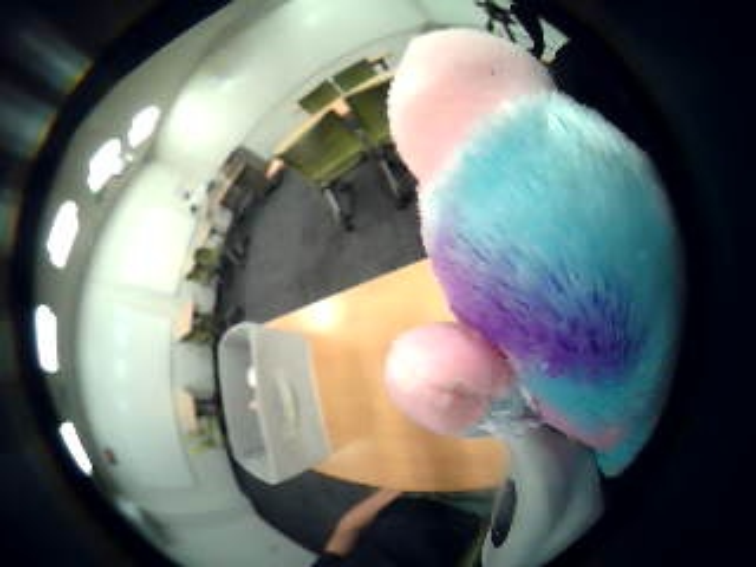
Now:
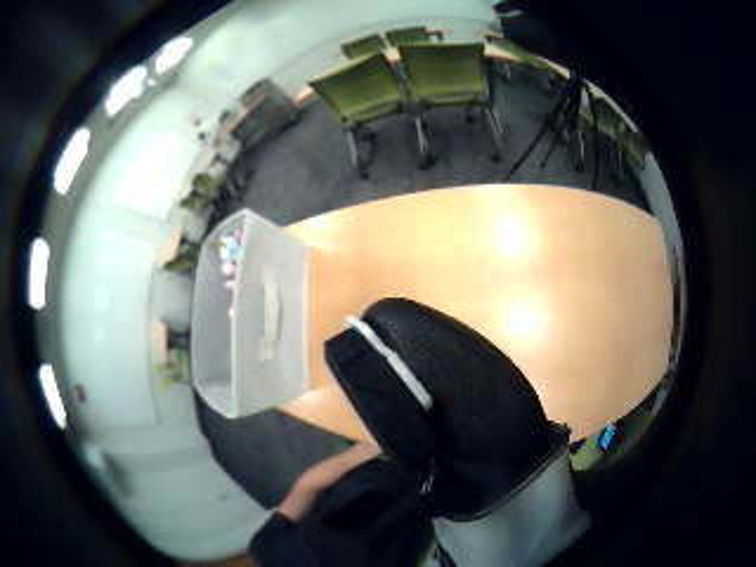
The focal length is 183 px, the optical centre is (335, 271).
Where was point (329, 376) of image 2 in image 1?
[348, 442]
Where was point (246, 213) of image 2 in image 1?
[251, 326]
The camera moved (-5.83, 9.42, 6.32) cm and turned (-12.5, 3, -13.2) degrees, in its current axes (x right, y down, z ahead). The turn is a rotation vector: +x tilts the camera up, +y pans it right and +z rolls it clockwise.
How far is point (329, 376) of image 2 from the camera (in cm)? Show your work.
Same point in image 1: (348, 442)
Lens distortion: too large to triangulate
Depth by eye: about 32.2 cm
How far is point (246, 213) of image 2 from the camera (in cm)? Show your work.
Same point in image 1: (251, 326)
Lens distortion: too large to triangulate
Depth by eye: about 28.1 cm
